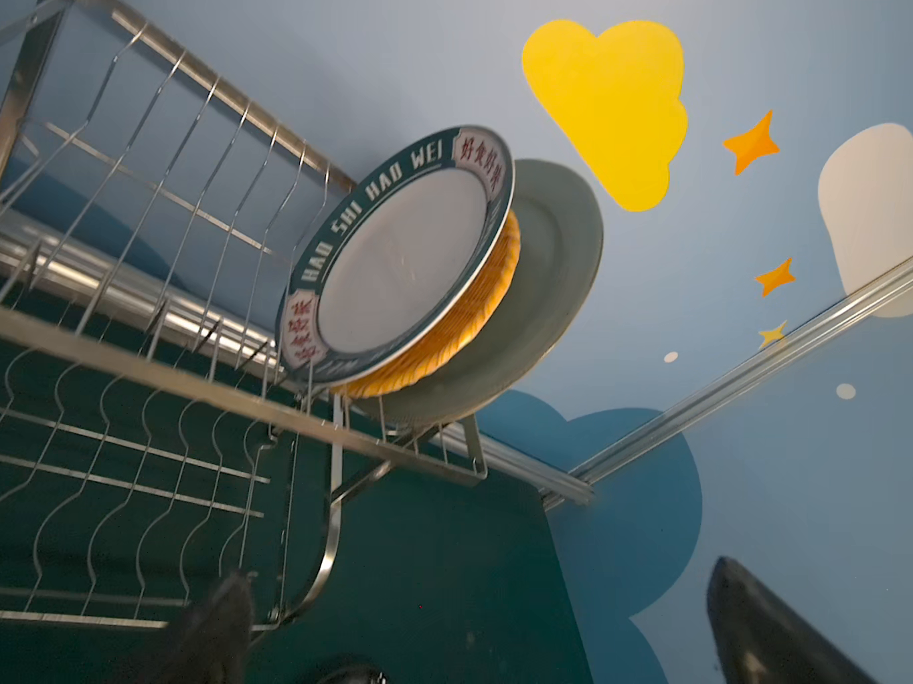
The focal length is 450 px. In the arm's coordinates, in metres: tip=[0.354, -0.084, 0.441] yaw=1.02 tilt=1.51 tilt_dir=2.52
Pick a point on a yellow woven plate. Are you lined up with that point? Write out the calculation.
Yellow woven plate: at (494, 291)
Where the gripper would land if lowered vertically: below the image
Gap right in the image: about 0.034 m
Gap up in the image: about 0.185 m
Image right, in the arm's axes = (cos(yaw), sin(yaw)) = (cos(1.02), sin(1.02)) = (0.523, 0.852)
Image up, in the arm's axes = (-sin(yaw), cos(yaw)) = (-0.852, 0.523)
Move = gap right * image right + gap up * image up = 0.034 * (0.523, 0.852) + 0.185 * (-0.852, 0.523) = (-0.140, 0.126) m
Target = tip + move = (0.354, -0.084) + (-0.140, 0.126) = (0.214, 0.042) m
Distance to move = sqrt((-0.140)^2 + 0.126^2) = 0.188 m
Lined up (within 0.02 m)? 0.188 >= 0.02, so no
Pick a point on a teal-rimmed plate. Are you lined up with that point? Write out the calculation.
Teal-rimmed plate: at (400, 257)
Where the gripper would land if lowered vertically: below the image
Gap right in the image: about -0.008 m
Gap up in the image: about 0.242 m
Image right, in the arm's axes = (cos(yaw), sin(yaw)) = (cos(1.02), sin(1.02)) = (0.523, 0.852)
Image up, in the arm's axes = (-sin(yaw), cos(yaw)) = (-0.852, 0.523)
Move = gap right * image right + gap up * image up = -0.008 * (0.523, 0.852) + 0.242 * (-0.852, 0.523) = (-0.210, 0.120) m
Target = tip + move = (0.354, -0.084) + (-0.210, 0.120) = (0.144, 0.036) m
Distance to move = sqrt((-0.210)^2 + 0.120^2) = 0.242 m
Lined up (within 0.02 m)? 0.242 >= 0.02, so no
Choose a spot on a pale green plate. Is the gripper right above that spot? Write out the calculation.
Pale green plate: at (564, 270)
Where the gripper would land if lowered vertically: below the image
Gap right in the image: about 0.064 m
Gap up in the image: about 0.206 m
Image right, in the arm's axes = (cos(yaw), sin(yaw)) = (cos(1.02), sin(1.02)) = (0.523, 0.852)
Image up, in the arm's axes = (-sin(yaw), cos(yaw)) = (-0.852, 0.523)
Move = gap right * image right + gap up * image up = 0.064 * (0.523, 0.852) + 0.206 * (-0.852, 0.523) = (-0.142, 0.162) m
Target = tip + move = (0.354, -0.084) + (-0.142, 0.162) = (0.212, 0.078) m
Distance to move = sqrt((-0.142)^2 + 0.162^2) = 0.215 m
Lined up (within 0.02 m)? 0.215 >= 0.02, so no
